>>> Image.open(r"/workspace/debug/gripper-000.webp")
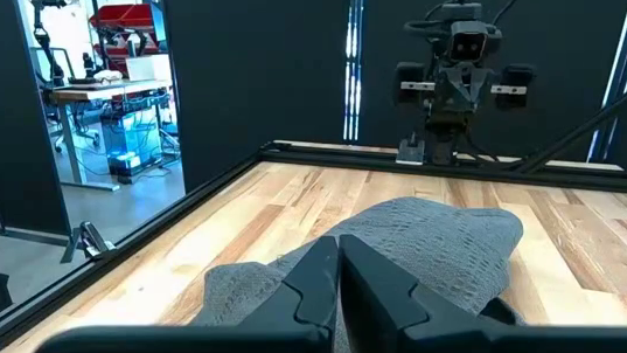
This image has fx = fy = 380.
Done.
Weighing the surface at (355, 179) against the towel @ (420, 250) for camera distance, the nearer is the towel @ (420, 250).
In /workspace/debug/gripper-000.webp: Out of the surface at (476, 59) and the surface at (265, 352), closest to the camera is the surface at (265, 352).
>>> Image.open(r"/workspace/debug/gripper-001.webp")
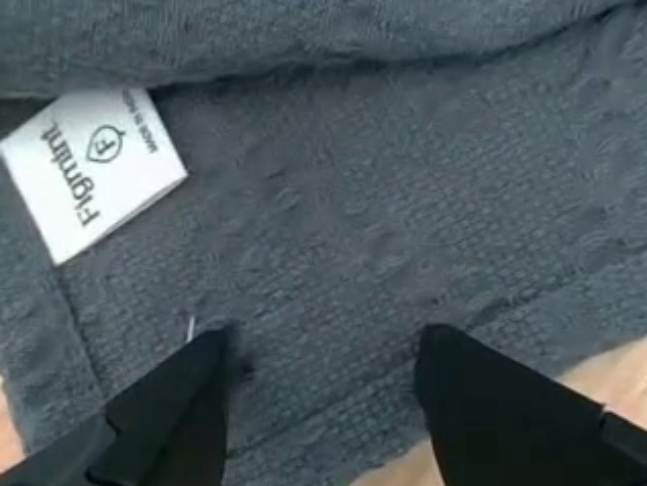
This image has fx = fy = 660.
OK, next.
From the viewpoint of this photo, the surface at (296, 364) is 0.114 meters away.
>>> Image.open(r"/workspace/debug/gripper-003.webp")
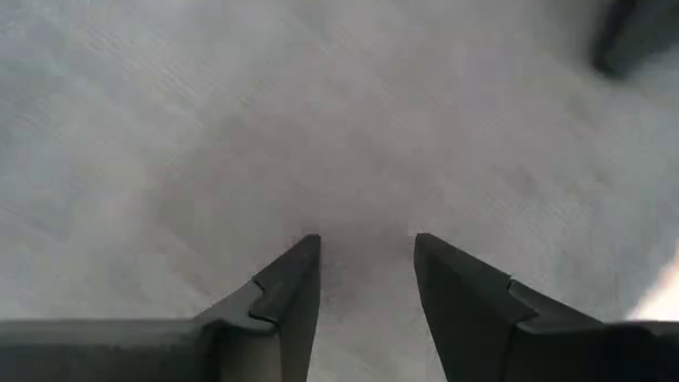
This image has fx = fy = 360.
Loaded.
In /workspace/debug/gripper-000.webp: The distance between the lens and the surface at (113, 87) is 3.649 meters.
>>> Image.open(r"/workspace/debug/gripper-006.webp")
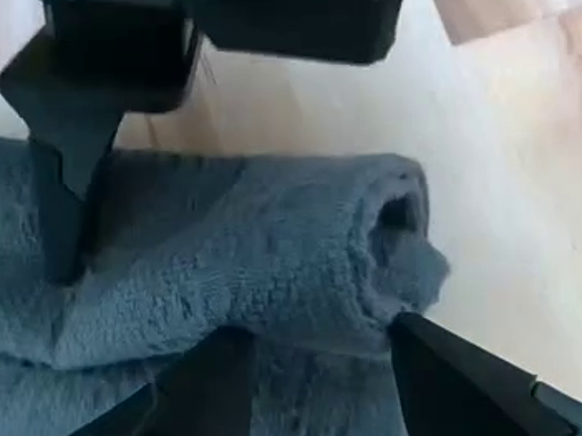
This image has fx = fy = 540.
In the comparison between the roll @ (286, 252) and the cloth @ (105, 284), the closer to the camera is the roll.
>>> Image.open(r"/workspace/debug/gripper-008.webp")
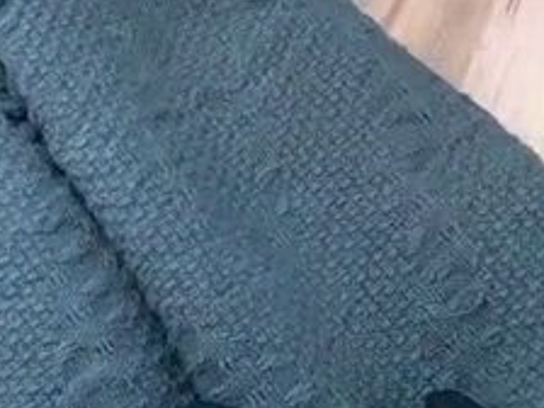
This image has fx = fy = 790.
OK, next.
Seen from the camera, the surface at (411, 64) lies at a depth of 0.142 meters.
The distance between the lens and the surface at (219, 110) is 0.134 meters.
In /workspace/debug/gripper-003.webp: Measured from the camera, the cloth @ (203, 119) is 0.120 meters away.
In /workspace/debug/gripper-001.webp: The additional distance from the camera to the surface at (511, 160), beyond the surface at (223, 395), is 0.026 meters.
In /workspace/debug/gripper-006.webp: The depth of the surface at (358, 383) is 0.140 meters.
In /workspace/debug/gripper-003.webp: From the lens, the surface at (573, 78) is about 0.121 meters away.
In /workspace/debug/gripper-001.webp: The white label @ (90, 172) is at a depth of 0.118 meters.
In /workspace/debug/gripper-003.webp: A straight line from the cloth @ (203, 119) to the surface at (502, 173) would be 0.102 meters long.
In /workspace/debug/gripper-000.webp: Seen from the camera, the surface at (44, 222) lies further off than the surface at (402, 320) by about 2.321 meters.
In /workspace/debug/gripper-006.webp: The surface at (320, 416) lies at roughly 0.142 meters from the camera.
